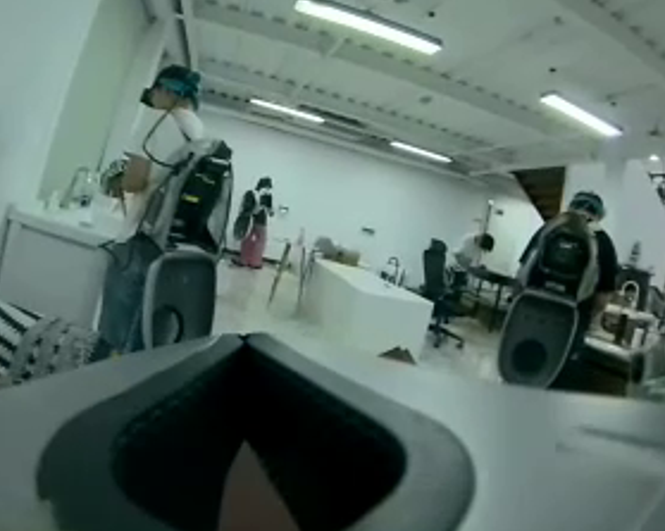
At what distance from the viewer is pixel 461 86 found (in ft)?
11.543

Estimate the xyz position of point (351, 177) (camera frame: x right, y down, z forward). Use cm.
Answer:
(26.2, -108.3, 450.0)

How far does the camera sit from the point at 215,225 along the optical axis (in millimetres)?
1275

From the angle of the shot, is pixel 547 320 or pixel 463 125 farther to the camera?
pixel 463 125

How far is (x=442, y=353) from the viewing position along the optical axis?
3.765 m

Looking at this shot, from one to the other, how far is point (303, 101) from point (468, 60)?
1881 mm

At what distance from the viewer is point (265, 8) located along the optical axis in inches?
102.84

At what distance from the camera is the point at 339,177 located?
446.3cm

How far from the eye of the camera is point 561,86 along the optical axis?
10.107 ft

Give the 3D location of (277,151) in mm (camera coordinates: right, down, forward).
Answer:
(-636, -1373, 4205)

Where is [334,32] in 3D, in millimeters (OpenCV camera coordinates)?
(120, -2116, 2892)

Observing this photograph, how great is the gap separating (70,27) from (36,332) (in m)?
1.258

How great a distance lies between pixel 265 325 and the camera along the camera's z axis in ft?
10.712

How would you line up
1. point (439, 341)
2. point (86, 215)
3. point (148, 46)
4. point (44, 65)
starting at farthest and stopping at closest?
point (439, 341), point (148, 46), point (86, 215), point (44, 65)

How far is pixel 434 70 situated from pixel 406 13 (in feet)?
3.389

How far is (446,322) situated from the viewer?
4.338 metres

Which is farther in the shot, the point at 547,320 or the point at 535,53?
the point at 535,53

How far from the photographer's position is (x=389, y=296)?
3228mm

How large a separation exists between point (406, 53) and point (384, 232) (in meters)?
2.267

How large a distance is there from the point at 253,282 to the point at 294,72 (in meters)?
2.653

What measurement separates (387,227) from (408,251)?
0.439 metres

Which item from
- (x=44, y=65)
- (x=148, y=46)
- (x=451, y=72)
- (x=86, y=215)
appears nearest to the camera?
(x=44, y=65)

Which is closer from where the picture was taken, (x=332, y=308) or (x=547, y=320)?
(x=547, y=320)
